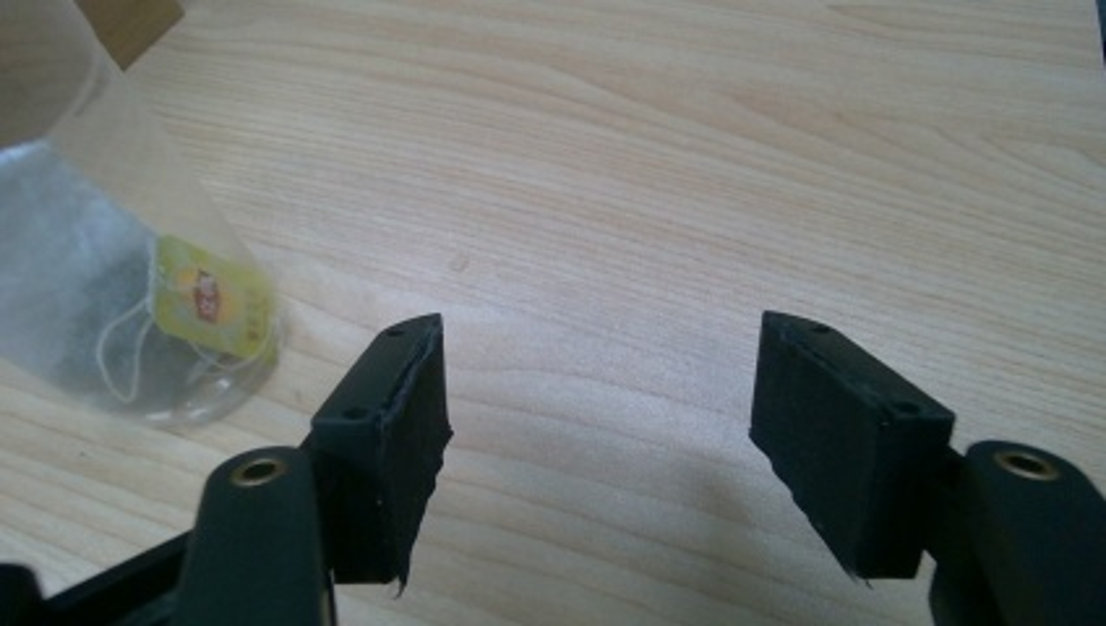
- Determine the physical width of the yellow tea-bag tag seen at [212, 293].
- Approximately 3.0 centimeters.
